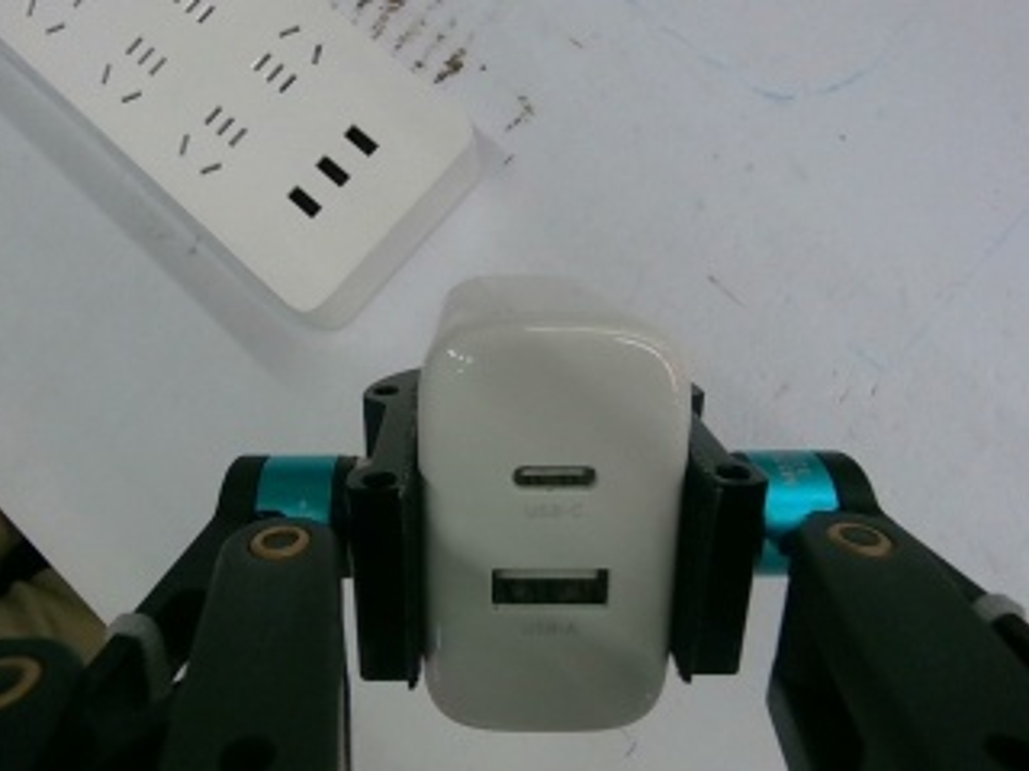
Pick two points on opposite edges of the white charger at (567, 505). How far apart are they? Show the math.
Physical span ~ 3.1 cm
Edges: (424, 498), (678, 511)
Span in the image = sqrt((678 - 424)**2 + (511 - 498)**2) = 254 px
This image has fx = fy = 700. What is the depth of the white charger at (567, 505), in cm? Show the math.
Depth = focal length * physical span / span in the image = 700 * 3.1 / 254 = 8.5 cm
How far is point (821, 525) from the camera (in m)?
0.073
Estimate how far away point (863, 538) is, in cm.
7.2
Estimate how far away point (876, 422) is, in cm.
23.0
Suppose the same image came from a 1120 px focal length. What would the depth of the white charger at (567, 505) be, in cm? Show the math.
Depth = focal length * physical span / span in the image = 1120 * 3.1 / 254 = 13.7 cm
